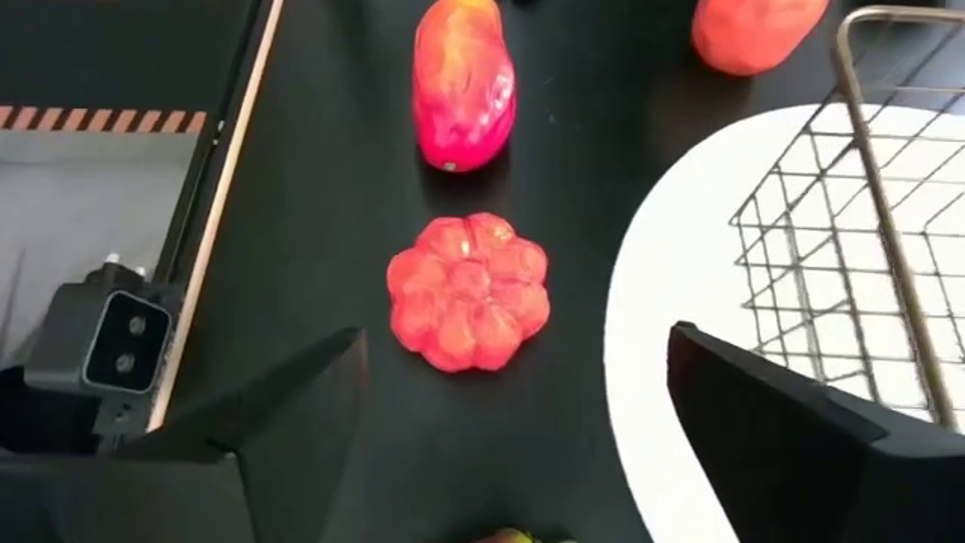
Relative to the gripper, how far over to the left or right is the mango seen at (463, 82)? left 1.9 cm
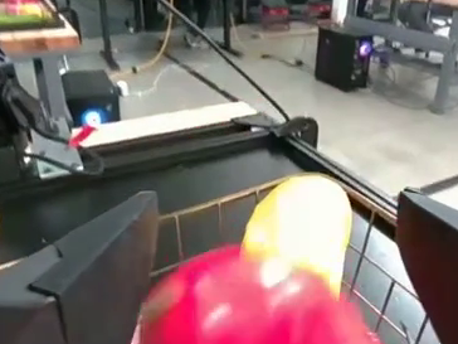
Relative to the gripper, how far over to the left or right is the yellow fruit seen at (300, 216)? right 2.0 cm
